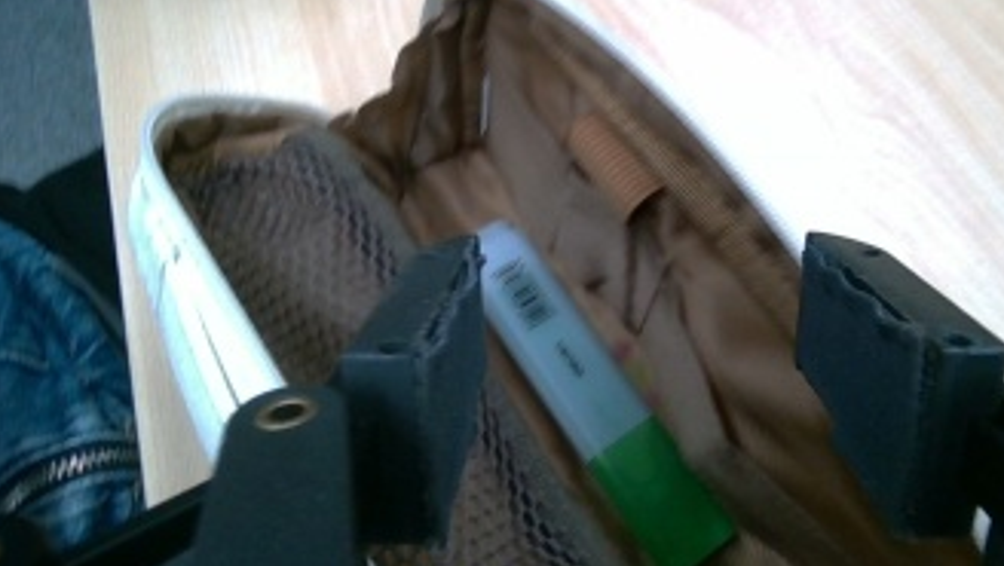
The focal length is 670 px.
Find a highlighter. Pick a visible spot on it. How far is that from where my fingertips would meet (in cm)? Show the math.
Where the fingertips would meet: pixel (639, 274), depth ≈ 11.2 cm
Highlighter: pixel (674, 518), depth ≈ 18.3 cm
Ahead = object depth − fingertip depth = 18.3 − 11.2 = 7.1 cm
Right of the fingertips ≈ 1.5 cm
Down from the fingertips ≈ 7.2 cm
Total distance = √(ahead² + right² + down²) = √(7.1² + 1.5² + 7.2²) = 10.2 cm
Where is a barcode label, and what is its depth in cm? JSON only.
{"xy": [521, 289], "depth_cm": 21.3}
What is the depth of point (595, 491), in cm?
19.2
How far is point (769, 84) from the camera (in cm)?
26.2
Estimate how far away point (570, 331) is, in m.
0.208
